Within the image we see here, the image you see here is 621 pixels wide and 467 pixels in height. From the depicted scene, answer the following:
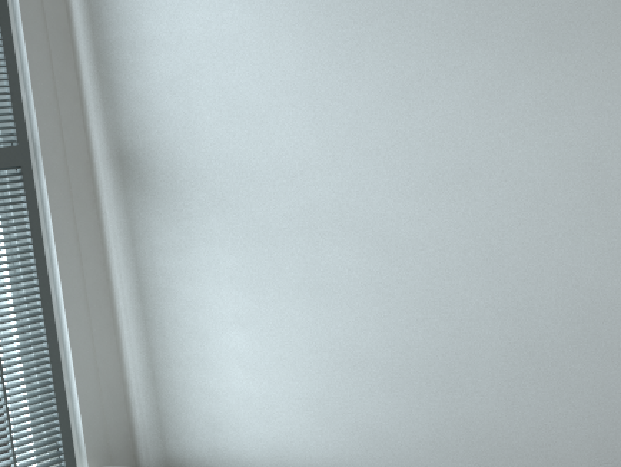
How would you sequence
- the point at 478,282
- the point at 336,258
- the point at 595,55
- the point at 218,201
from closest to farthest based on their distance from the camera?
the point at 595,55, the point at 478,282, the point at 336,258, the point at 218,201

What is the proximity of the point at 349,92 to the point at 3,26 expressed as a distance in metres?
1.07

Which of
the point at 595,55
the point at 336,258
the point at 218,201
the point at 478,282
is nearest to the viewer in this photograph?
the point at 595,55

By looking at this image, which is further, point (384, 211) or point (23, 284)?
point (23, 284)

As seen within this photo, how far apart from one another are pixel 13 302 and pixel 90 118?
62 cm

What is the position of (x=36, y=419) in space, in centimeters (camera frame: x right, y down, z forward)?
(-79, 53, 363)

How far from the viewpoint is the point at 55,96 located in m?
3.71

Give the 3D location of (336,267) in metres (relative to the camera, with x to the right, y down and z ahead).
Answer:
(0.07, 0.08, 3.28)

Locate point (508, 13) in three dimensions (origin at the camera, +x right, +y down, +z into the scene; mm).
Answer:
(444, -496, 2900)

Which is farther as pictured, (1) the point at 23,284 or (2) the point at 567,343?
(1) the point at 23,284

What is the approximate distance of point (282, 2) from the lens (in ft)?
10.7

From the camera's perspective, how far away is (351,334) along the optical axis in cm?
328

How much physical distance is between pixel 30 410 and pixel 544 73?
5.53 ft

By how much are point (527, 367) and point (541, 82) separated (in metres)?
0.65

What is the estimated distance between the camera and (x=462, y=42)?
2.98m

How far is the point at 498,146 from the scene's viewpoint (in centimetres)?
296

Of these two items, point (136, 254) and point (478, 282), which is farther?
point (136, 254)

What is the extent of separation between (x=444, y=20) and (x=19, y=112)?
1.29 m

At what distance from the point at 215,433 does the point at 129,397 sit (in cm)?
34

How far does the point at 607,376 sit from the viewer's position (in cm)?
288

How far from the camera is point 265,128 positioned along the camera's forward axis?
3363 mm

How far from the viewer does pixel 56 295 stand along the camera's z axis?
3691mm

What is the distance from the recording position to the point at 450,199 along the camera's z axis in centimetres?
306
